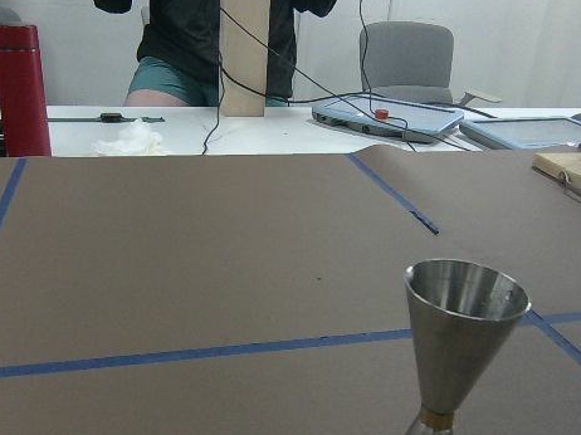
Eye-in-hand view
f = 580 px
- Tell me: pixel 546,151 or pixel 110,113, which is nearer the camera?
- Pixel 546,151.
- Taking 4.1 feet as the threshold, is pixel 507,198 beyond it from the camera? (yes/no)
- No.
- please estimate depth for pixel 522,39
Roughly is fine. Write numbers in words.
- Ten feet.
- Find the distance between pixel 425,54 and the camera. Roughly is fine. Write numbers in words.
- Eight feet.
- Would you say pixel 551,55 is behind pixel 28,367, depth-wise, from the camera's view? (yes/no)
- Yes.
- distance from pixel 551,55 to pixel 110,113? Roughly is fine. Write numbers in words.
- Eight feet.
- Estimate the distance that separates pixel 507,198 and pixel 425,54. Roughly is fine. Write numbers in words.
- Six feet.
